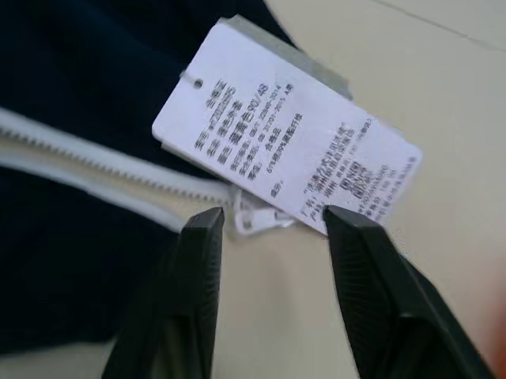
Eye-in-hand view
The distance between the lens and the white paper tag is 14 cm.
The longest side of the white paper tag is approximately 11 cm.
Width-wise, the white paper tag comes in at 6 cm.
